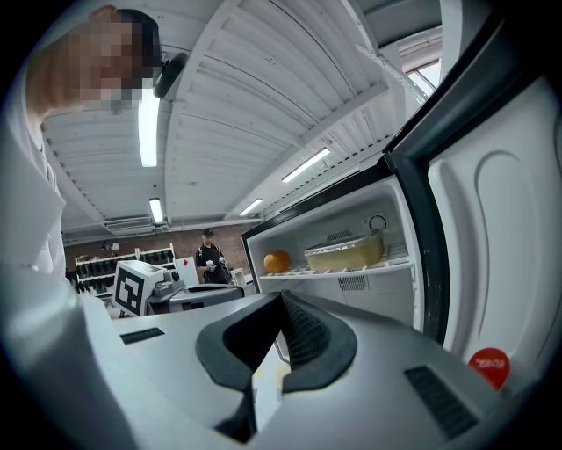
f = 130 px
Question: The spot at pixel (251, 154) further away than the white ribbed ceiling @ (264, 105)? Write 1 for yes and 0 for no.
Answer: 1

